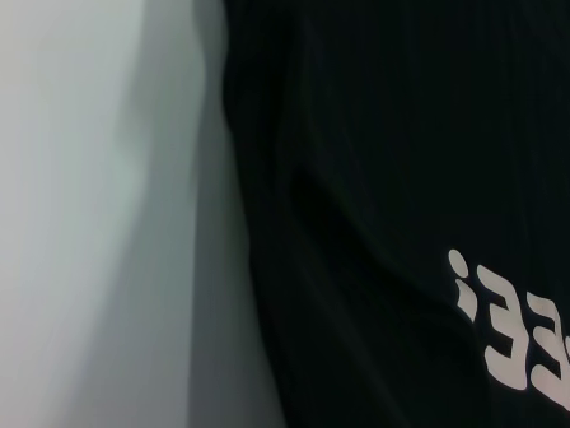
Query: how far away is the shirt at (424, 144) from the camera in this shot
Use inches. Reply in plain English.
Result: That's 14.0in.
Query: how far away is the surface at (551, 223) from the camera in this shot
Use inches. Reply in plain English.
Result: That's 16.9in.
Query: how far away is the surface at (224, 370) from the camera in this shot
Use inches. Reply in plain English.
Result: That's 8.8in.
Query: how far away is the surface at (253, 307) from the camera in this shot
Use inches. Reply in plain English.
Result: That's 9.6in.
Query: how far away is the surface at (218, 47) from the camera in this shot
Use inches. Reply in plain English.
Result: That's 10.9in.
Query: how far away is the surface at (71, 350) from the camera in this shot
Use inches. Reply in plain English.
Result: That's 7.5in.
